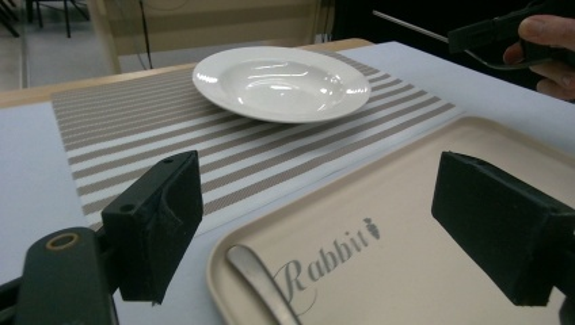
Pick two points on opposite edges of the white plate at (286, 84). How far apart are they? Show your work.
Real span ≈ 20.4 cm
Opposite edges: (192, 76), (369, 92)
Apparent span = sqrt((369 - 192)^2 + (92 - 76)^2) = 178 px
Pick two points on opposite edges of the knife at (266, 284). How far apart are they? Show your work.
Real span ≈ 1.3 cm
Opposite edges: (256, 293), (273, 279)
Apparent span = sqrt((273 - 256)^2 + (293 - 279)^2) = 22 px
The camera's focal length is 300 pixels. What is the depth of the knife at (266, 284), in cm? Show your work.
Depth = focal length * real span / apparent span = 300 * 1.3 / 22 = 17.7 cm
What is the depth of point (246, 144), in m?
0.301
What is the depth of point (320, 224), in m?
0.225
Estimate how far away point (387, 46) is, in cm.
62.5
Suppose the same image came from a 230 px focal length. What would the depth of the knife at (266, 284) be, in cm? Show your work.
Depth = focal length * real span / apparent span = 230 * 1.3 / 22 = 13.6 cm
